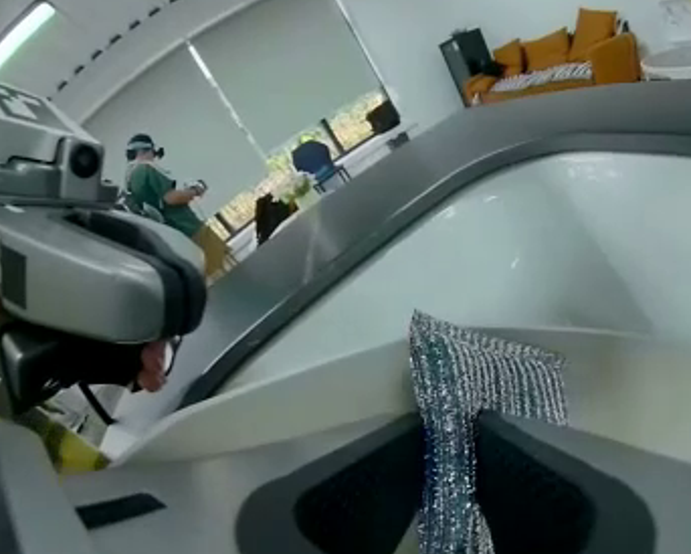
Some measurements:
Question: Work out how far the surface at 685,233 is from the camera's viewpoint.
Answer: Estimated at 8.2 cm.

Question: What is the depth value of the surface at 217,41?
Answer: 277.4 cm, roughly.

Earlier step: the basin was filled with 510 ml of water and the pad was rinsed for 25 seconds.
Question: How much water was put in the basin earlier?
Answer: The basin was filled with 510 ml of water.

Question: For the surface at 229,132 and the surface at 465,464, how much farther from the camera is the first?
Answer: Looks like 304.7 cm.

Question: How much distance separates the camera from the scrubber located at 479,368?
Answer: It's roughly 10.4 cm from the lens.

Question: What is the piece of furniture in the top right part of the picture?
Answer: An orange sofa

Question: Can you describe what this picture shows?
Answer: A gripper holds a sparkly silver scrubbing pad beside a white basin with a grey rim, with a person, a chair and an orange sofa in the room behind.

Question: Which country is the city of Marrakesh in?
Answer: Marrakesh is in Morocco.

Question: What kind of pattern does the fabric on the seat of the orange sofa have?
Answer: It has a black and white striped pattern.

